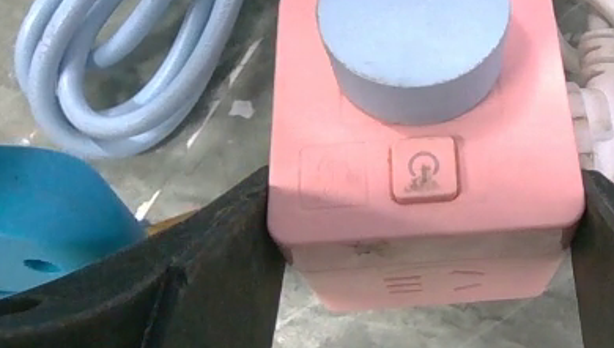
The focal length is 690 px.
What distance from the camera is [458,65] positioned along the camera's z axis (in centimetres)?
11.8

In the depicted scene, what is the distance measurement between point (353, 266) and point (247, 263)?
0.024 meters

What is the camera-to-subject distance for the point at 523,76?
12.9 centimetres

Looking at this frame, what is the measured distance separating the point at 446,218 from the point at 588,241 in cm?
2.7

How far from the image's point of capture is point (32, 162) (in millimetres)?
124

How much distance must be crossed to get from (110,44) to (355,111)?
0.384 feet

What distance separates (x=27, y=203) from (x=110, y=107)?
128mm

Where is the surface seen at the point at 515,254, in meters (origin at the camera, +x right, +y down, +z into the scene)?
(0.041, 0.016, 0.133)

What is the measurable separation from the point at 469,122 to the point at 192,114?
12.6 centimetres

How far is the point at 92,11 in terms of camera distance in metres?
0.217

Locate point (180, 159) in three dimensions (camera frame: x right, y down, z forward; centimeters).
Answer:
(-3.9, -0.5, 23.5)

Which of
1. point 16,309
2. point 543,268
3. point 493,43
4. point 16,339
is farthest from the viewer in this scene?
point 543,268

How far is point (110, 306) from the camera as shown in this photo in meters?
0.082

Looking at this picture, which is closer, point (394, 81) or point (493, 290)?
point (394, 81)

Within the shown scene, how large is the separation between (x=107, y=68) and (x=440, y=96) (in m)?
0.154

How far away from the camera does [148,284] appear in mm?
91

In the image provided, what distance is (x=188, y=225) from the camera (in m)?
0.116

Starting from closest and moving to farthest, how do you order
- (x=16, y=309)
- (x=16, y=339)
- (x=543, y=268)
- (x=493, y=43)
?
(x=16, y=339), (x=16, y=309), (x=493, y=43), (x=543, y=268)

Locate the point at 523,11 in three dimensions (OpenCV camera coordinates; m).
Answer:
(0.044, -0.033, 0.134)

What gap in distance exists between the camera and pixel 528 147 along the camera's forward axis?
0.124 m

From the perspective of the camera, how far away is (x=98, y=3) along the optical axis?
0.710ft

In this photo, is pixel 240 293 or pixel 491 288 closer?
pixel 240 293
